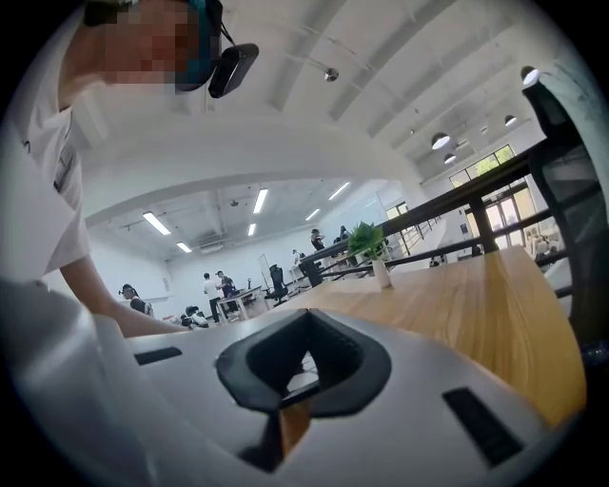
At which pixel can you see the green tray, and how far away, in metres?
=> no green tray visible
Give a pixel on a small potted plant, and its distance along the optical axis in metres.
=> <367, 245>, 0.53 m
